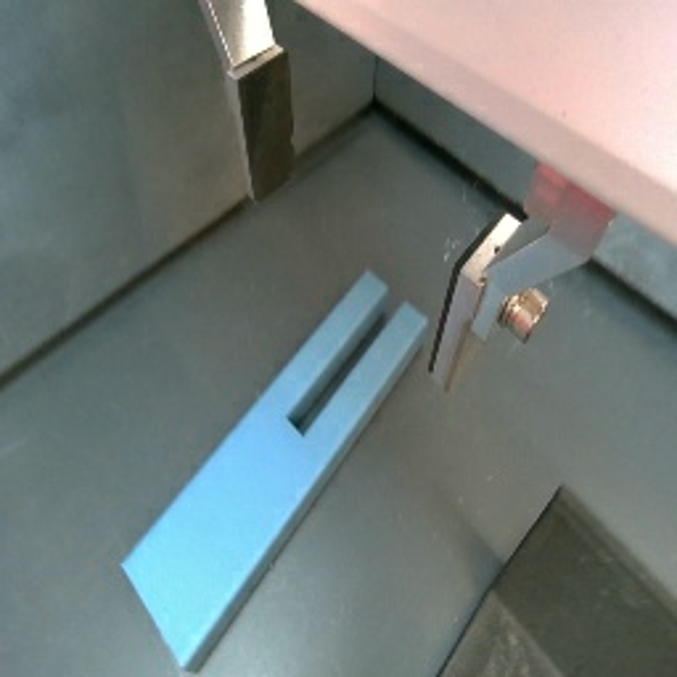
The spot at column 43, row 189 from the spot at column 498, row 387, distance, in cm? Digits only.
24.0
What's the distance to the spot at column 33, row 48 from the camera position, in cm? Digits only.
20.0
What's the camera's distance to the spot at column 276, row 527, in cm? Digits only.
16.1
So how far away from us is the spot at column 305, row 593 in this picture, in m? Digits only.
0.165
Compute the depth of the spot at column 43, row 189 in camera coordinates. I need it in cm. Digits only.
20.6
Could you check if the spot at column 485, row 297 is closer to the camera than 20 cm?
Yes
